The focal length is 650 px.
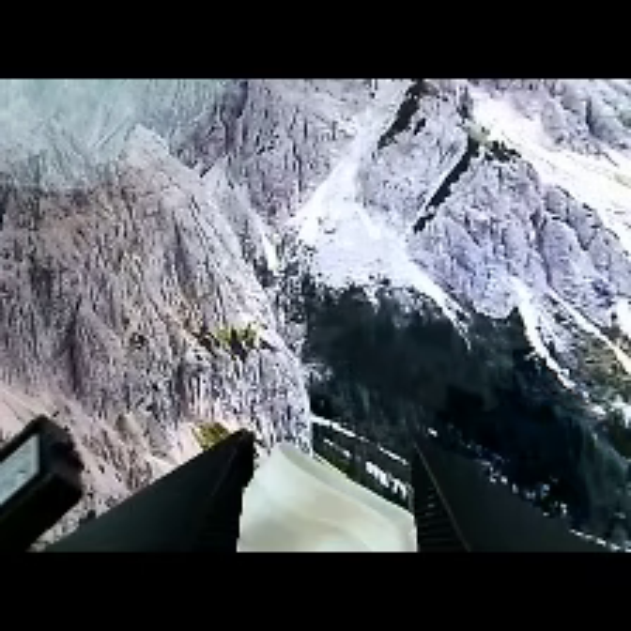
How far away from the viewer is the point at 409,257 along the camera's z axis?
36.0 cm

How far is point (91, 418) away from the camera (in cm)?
42.1

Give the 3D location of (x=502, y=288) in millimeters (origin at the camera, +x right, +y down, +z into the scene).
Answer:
(119, -32, 344)

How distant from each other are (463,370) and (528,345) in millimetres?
35

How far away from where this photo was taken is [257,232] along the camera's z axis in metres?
0.388

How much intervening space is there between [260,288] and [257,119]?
0.102 meters

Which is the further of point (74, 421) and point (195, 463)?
point (74, 421)

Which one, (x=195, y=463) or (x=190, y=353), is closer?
(x=195, y=463)

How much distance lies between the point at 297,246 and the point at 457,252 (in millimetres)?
91

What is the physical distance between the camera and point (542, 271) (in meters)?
0.338

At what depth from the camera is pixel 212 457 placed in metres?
0.145

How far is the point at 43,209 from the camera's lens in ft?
1.430

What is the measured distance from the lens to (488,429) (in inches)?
13.51

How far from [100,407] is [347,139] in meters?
0.226

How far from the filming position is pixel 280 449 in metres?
0.379

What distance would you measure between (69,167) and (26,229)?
5.1 cm

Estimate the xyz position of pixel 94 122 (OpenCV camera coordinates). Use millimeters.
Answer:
(-120, -149, 425)

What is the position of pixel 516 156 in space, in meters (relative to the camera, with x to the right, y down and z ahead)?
(0.127, -0.103, 0.344)

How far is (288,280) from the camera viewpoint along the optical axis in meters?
0.381

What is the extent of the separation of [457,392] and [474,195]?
10.7 cm
